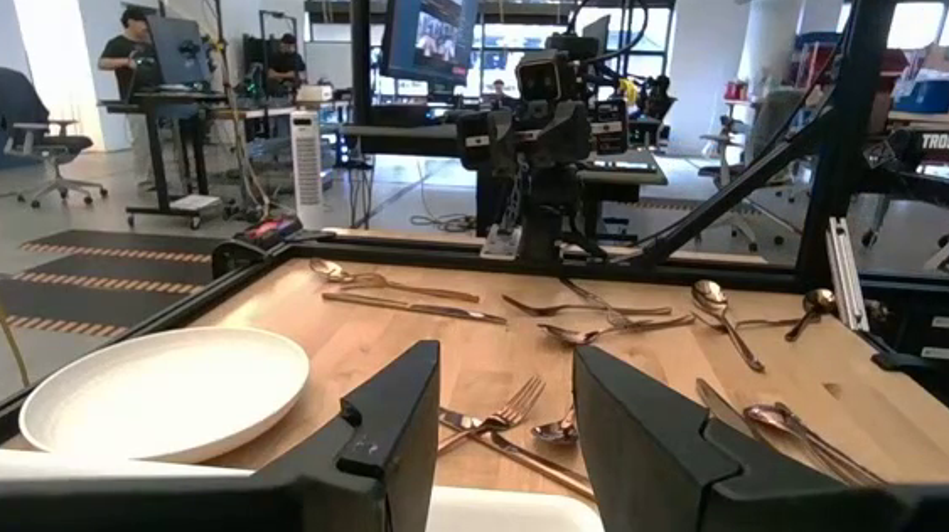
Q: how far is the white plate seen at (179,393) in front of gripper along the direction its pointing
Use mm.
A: About 280mm
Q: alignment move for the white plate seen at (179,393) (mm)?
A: Left: 244mm and down: 180mm
